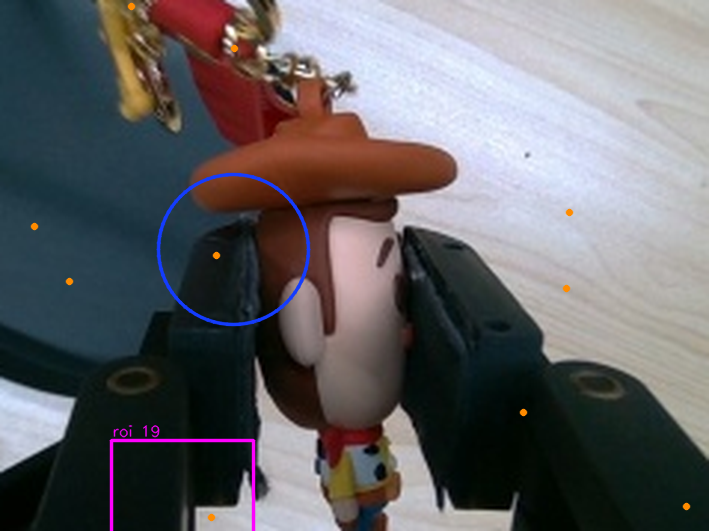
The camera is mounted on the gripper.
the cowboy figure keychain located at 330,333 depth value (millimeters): 94
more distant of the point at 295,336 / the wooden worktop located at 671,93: wooden worktop located at 671,93
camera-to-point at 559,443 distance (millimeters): 72
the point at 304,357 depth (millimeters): 95
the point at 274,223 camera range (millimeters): 99
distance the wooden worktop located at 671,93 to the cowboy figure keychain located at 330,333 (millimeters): 246
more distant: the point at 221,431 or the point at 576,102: point at 576,102
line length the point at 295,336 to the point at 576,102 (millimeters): 222
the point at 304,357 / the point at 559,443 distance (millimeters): 37
